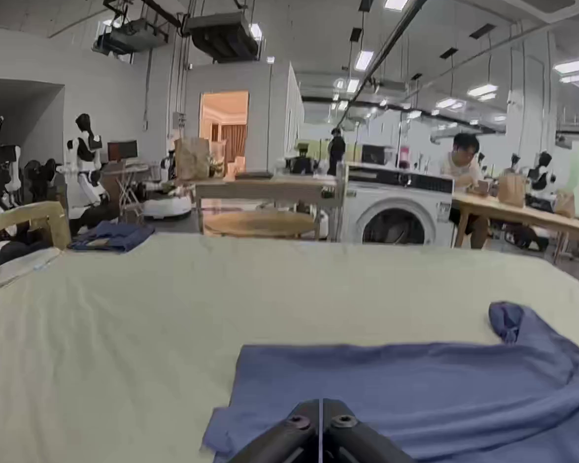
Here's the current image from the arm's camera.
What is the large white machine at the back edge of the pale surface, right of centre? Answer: It is a front-loading washing machine.
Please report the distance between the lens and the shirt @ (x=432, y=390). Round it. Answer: roughly 30 cm
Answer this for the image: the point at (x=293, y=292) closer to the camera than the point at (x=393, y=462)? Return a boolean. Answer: false
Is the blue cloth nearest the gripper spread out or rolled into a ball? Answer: It is mostly spread out on the surface.
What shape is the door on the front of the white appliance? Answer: Round
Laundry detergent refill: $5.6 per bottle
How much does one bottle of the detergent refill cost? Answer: $5.6 per bottle
